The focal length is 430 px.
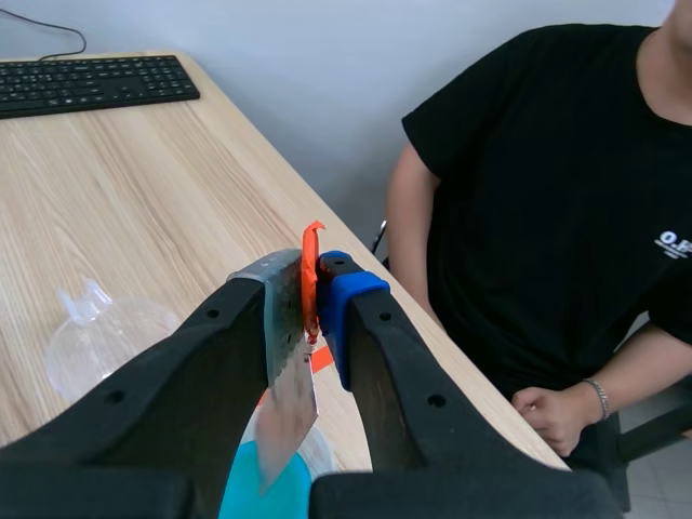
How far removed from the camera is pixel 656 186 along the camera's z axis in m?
0.52

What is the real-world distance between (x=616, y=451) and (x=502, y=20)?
3.841 feet

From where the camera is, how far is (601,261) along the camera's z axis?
0.58 metres

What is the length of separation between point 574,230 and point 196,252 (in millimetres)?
498

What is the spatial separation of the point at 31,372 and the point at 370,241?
833 millimetres

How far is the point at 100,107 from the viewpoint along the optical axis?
617mm

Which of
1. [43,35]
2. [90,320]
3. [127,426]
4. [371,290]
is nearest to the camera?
[127,426]

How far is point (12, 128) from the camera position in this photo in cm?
54.9

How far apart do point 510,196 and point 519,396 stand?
0.984 ft

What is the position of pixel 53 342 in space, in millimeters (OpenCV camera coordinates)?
(-222, 63, 309)

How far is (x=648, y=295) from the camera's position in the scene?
584 millimetres

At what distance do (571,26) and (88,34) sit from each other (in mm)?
808

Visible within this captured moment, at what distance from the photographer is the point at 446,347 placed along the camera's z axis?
1.677 ft

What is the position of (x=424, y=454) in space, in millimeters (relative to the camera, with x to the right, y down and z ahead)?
(10, 26, 56)

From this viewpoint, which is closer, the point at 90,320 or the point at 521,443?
the point at 90,320

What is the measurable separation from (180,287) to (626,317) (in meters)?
0.62

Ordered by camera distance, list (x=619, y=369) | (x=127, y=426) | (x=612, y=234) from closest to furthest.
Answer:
(x=127, y=426)
(x=612, y=234)
(x=619, y=369)

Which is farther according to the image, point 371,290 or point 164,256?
point 164,256

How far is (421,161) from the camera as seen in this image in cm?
71.7

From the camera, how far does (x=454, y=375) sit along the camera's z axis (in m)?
0.49

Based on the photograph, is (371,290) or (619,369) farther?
(619,369)

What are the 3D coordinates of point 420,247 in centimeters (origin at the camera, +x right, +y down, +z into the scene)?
(11.4, -1.8, 72.1)

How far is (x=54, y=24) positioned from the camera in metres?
0.75
